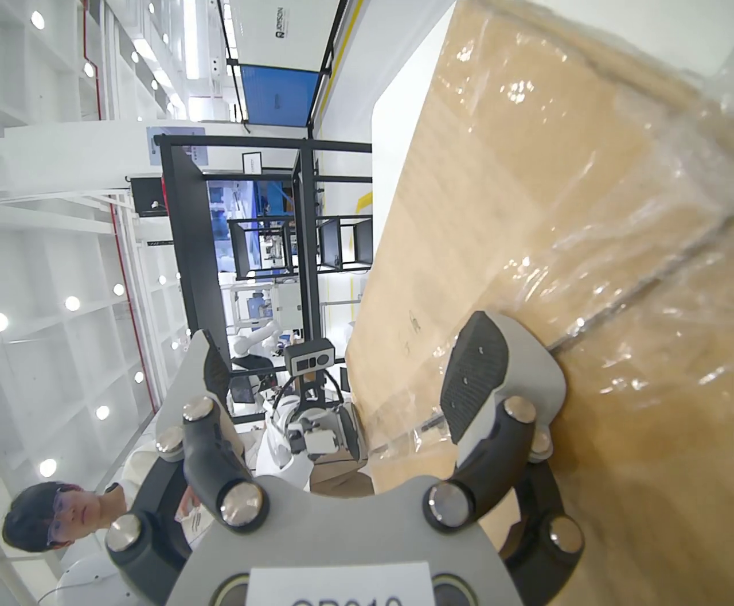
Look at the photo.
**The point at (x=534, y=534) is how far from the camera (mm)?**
~66 mm

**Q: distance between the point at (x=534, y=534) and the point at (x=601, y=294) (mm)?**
~64 mm

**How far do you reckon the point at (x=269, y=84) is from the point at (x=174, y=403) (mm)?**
~3808 mm

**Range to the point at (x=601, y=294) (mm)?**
~71 mm

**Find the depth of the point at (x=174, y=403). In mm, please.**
~84 mm

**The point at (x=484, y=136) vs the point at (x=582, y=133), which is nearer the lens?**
the point at (x=582, y=133)

